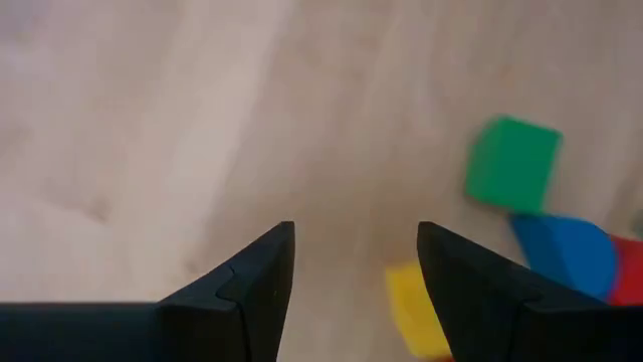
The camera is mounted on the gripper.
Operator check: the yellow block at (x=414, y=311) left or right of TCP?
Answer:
I'd say right.
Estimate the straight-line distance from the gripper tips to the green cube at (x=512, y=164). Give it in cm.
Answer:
approx 8.0 cm
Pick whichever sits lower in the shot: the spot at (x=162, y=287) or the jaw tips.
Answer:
In the shot, the spot at (x=162, y=287) appears lower than the jaw tips.
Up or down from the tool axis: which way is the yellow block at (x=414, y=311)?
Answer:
Go down.
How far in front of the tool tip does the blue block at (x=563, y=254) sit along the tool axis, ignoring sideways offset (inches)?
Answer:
0.7 in ahead.
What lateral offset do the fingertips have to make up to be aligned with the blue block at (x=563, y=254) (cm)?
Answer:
It's 8.8 cm right.
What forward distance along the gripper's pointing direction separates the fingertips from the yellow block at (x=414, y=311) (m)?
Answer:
Around 0.011 m to go.
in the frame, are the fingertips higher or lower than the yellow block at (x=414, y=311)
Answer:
In the frame, the fingertips appear higher than the yellow block at (x=414, y=311).
